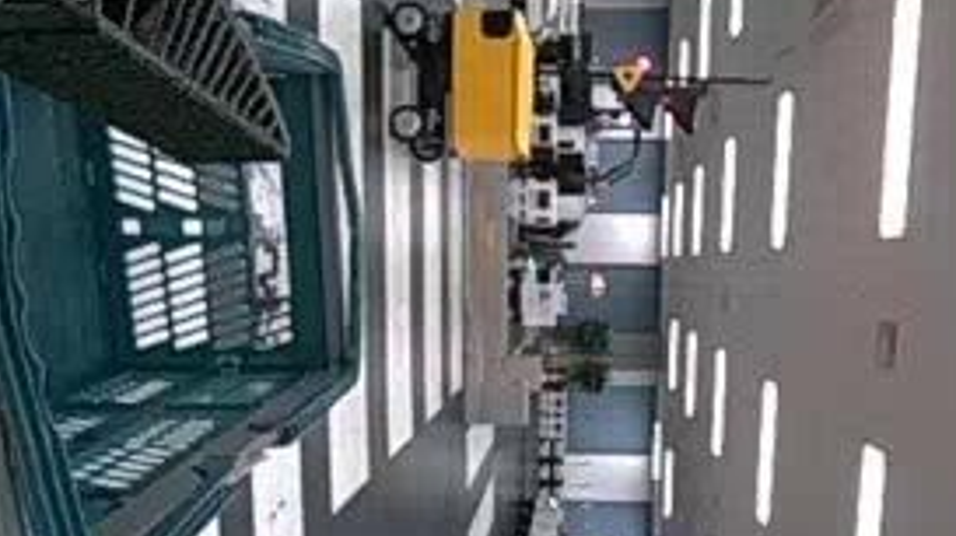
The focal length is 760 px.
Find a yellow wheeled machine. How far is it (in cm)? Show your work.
Position in the image: (470, 47)
Opposite edges: (462, 12), (462, 155)
Size in the image = 155 - 12 = 143 px
Physical size ≈ 71.1 cm
Depth = focal length * physical size / size in the image = 760 * 71.1 / 143 = 377.9 cm
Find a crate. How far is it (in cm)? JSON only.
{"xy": [145, 282], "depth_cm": 46.9}
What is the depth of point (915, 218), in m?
3.785
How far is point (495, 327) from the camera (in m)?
7.484
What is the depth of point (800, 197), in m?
5.833
